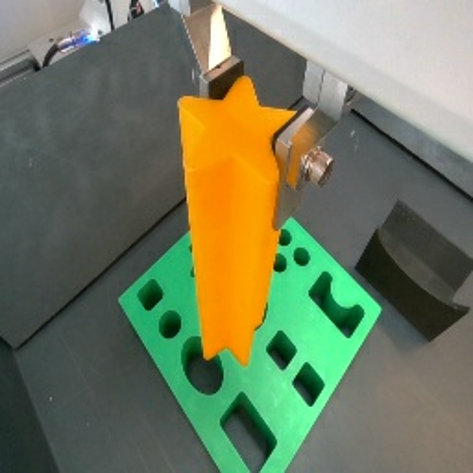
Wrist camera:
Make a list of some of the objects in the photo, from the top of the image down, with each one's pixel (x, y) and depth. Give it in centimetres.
- black curved block: [414, 266], 42.7 cm
- green board with holes: [257, 416], 31.4 cm

